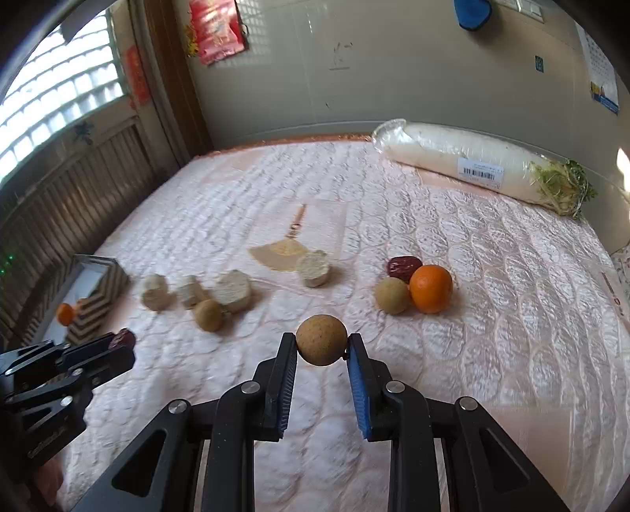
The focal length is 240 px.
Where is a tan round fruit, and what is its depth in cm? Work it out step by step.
Pixel: (322, 334)
Edge pixels: (321, 314), (321, 366)
Size in the image = 366 - 314 = 52 px
Real size ≈ 2.5 cm
Depth = focal length * real size / size in the image = 240 * 2.5 / 52 = 11.5 cm
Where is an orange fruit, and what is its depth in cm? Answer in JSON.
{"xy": [432, 281], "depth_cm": 14.1}
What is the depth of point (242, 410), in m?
0.067
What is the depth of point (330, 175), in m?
0.316
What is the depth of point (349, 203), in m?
0.263
